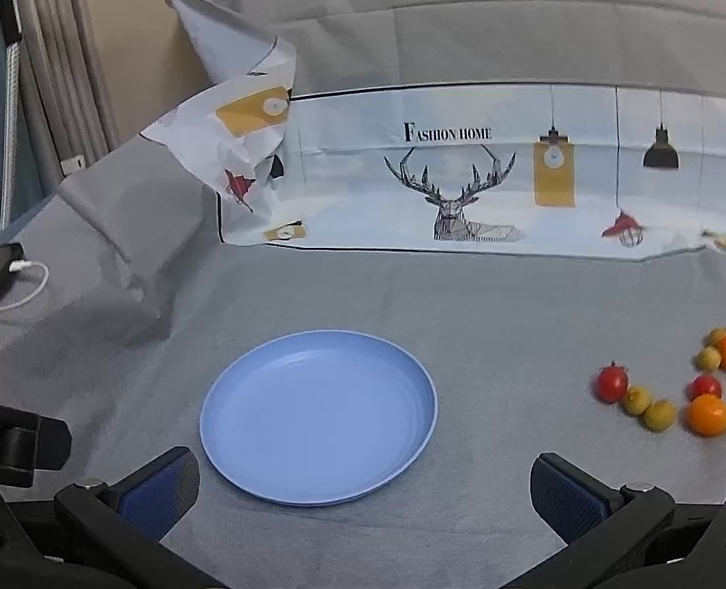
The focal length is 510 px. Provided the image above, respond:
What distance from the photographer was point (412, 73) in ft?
2.233

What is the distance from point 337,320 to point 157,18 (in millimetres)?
807

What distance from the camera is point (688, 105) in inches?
22.82

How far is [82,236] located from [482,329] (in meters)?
0.411

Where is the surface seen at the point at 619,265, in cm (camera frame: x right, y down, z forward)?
(31.3, -4.0, 56.8)

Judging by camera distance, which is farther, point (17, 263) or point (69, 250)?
point (69, 250)

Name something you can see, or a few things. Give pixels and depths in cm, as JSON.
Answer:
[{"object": "round blue plate", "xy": [320, 415], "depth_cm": 41.8}, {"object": "grey cloth", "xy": [439, 299], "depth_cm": 55.2}]

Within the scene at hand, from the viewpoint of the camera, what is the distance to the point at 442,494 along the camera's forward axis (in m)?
0.347

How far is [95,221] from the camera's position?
0.459 metres

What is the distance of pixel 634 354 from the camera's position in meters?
0.444

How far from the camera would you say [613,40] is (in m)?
0.584

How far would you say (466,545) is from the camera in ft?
1.010

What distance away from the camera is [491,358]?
466mm

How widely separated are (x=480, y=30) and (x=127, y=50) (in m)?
0.764

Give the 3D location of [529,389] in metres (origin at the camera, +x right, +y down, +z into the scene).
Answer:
(0.146, 0.082, 0.427)

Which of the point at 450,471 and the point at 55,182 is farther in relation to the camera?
the point at 55,182

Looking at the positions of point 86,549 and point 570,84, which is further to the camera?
point 570,84

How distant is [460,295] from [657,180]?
37.0cm
